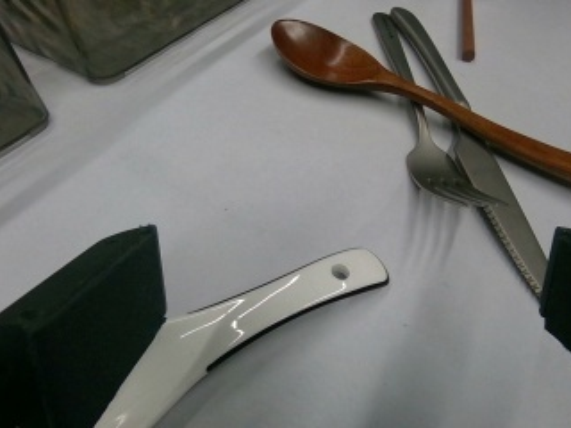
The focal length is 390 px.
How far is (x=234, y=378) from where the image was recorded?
120 mm

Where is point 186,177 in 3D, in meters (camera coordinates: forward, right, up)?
(0.170, -0.042, 0.016)

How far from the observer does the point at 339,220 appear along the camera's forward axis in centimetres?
15.6

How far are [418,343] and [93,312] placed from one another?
0.328ft

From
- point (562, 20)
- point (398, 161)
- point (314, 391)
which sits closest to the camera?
point (314, 391)

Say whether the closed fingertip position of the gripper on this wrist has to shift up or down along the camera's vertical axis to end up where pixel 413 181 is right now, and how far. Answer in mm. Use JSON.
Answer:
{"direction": "up", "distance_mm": 22}

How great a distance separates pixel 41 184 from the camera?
166mm

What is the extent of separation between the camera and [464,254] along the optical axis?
0.146 m

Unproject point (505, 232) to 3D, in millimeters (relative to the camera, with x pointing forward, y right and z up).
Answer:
(148, 88, -8)

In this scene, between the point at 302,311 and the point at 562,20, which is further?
the point at 562,20

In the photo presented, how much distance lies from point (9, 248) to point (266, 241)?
9.2 cm

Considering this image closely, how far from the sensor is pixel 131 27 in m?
0.201

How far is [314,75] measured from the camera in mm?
200

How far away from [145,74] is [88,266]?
17.0cm

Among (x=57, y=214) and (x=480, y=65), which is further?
(x=480, y=65)

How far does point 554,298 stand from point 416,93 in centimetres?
13.6

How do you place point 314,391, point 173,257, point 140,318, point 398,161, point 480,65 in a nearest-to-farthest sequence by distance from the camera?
point 140,318, point 314,391, point 173,257, point 398,161, point 480,65

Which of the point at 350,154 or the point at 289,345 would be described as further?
the point at 350,154

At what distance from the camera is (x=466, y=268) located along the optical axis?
143mm

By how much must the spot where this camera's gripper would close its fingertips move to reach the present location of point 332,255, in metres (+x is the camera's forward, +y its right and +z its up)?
(0.031, -0.001, -0.008)

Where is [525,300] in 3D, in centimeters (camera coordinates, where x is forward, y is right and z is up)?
(13.4, 8.8, -3.2)

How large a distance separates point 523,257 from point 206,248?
121 millimetres

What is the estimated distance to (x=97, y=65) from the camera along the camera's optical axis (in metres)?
0.198

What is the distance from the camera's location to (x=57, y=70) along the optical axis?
21.3 centimetres

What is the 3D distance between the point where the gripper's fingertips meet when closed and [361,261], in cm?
3.3

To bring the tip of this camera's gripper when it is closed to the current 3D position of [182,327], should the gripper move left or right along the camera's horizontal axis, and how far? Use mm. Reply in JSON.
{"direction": "left", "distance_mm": 52}

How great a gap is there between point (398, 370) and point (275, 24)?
7.29 inches
